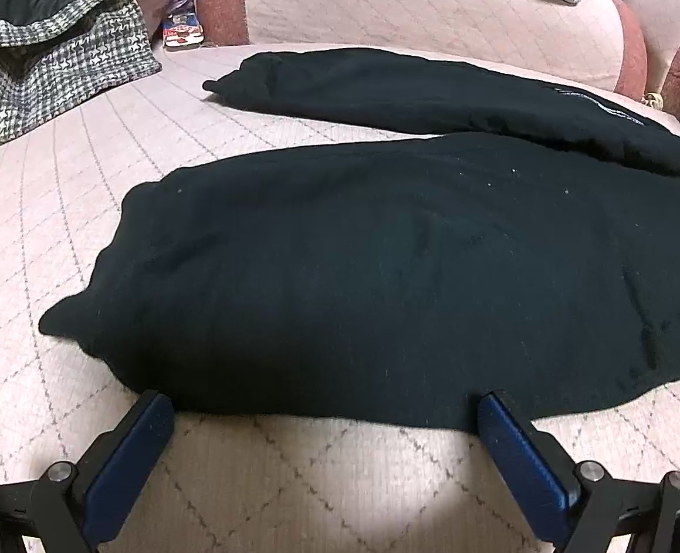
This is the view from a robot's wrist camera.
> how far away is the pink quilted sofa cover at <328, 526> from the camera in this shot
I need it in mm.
85
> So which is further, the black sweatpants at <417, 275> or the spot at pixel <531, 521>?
black sweatpants at <417, 275>
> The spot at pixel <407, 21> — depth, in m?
0.416
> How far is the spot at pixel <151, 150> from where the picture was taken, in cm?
21.6
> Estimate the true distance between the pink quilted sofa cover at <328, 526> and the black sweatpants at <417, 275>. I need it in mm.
97
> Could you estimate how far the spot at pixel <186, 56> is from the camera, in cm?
39.3
